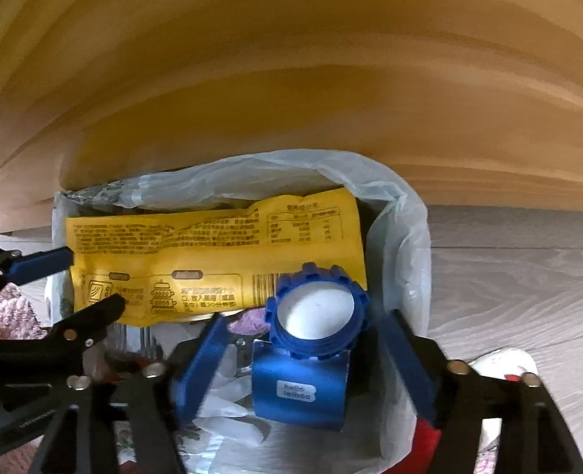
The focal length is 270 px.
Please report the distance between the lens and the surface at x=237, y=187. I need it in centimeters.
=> 16.0 centimeters.
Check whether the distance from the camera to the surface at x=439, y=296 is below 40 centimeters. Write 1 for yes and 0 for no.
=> 1
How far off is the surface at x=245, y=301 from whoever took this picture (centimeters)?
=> 15.0 centimeters.
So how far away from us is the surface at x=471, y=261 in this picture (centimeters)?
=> 25.7 centimeters.
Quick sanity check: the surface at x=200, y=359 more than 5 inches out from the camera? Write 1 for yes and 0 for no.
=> 0
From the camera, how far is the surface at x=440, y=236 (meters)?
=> 0.268 meters.
